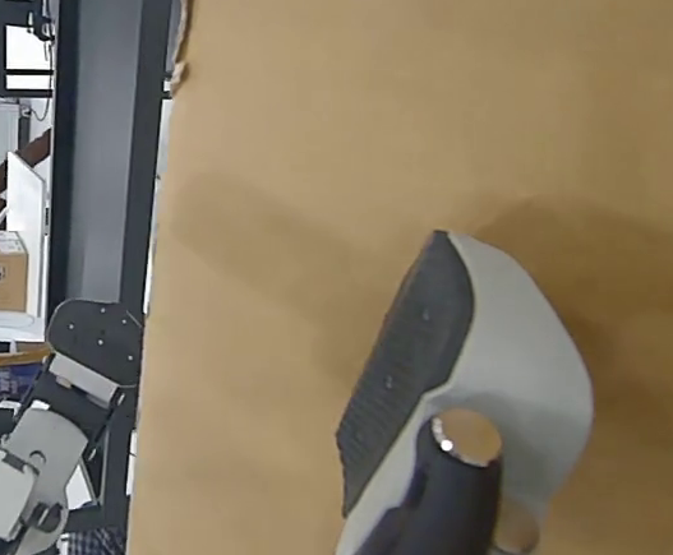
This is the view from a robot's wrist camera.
Looking at the spot at pixel (86,55) and the spot at pixel (423,208), what sits nearer the lens is the spot at pixel (423,208).
From where the picture was taken, the spot at pixel (616,97) is about 11.8 cm away.
The distance between the lens and the spot at pixel (617,286) is 12.7 cm.
From where the picture was taken, the spot at pixel (469,203) is about 13.3 cm away.
Straight-line distance, the spot at pixel (616,97) to the spot at pixel (617,286): 3.3 cm.
The range from the camera to the spot at pixel (581,63) is 11.9 cm.
The spot at pixel (581,63) and the spot at pixel (423,208) sit about 3.8 cm from each other.
